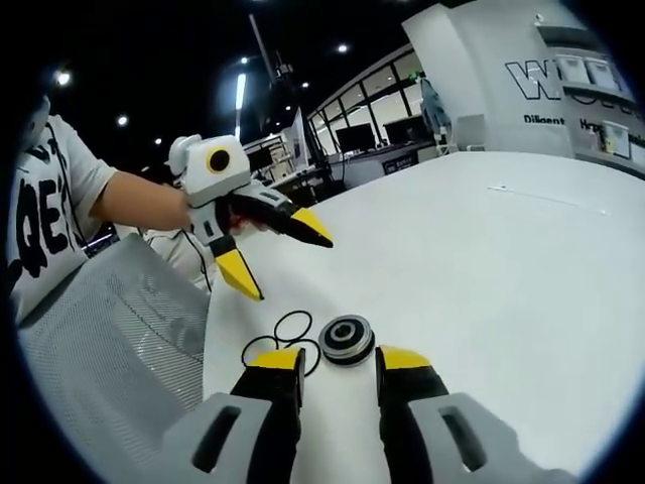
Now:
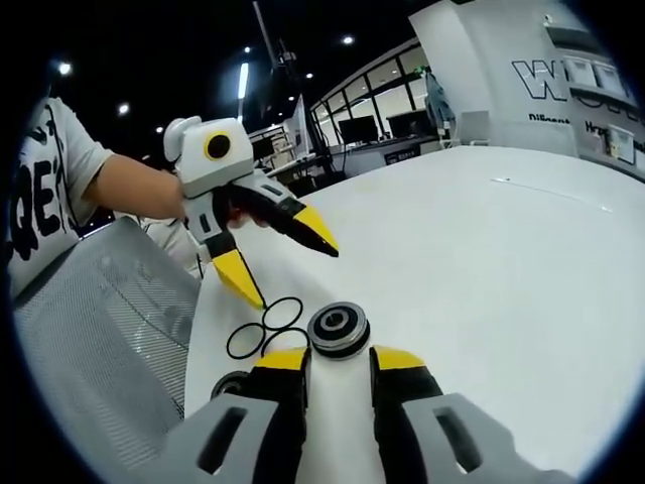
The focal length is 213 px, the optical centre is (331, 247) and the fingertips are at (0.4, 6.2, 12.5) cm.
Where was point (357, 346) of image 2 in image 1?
[364, 354]
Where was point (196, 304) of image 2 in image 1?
[206, 316]
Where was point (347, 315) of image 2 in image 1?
[354, 326]
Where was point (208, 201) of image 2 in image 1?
[211, 209]
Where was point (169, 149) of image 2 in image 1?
[175, 164]
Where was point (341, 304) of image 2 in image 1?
[348, 316]
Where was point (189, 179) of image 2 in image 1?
[194, 191]
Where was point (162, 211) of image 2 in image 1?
[167, 223]
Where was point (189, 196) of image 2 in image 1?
[194, 205]
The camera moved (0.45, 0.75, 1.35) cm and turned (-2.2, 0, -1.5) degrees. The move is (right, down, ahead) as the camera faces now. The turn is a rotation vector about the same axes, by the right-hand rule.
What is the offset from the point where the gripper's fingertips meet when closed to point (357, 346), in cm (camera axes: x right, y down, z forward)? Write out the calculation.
Match in image 1: (364, 354)
Lens distortion: small
Without the rotation = (364, 354) rotated by (2.2, 0, 1.5) degrees = (361, 345)
Disparity in x = 361 - 357 = 4 px, too small to triangulate
Depth ≈ 12.8 cm
Right of the camera ≈ 1.7 cm
Down from the camera ≈ 6.5 cm
From the fingertips = (right, down, depth) - fingertips = (1.7, 6.5, 12.8) - (0.4, 6.2, 12.5) = (1.3, 0.3, 0.3) cm
Between the fingers? yes
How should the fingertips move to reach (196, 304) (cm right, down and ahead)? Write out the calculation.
Match in image 1: (206, 316)
Lens distortion: significant, but it mostly cancels in the depth
Without the rotation = (206, 316) rotated by (2.2, 0, 1.5) degrees = (206, 304)
Disparity in x = 206 - 196 = 10 px
Pixels from centre = 206 - 331 = -125 px
Depth = (focal length · move right - pixels from centre · move ahead) / disparity = (213 · 0.45 - (-125) · 1.35) / 10 = (95.85 - (-168.75)) / 10 = 264.6 / 10 = 26.5 cm
Right of the camera ≈ -20.4 cm
Down from the camera ≈ 8.5 cm
From the fingertips = (right, down, depth) - fingertips = (-20.4, 8.5, 26.5) - (0.4, 6.2, 12.5) = (-20.8, 2.3, 14.0) cm
Between the fingers? no
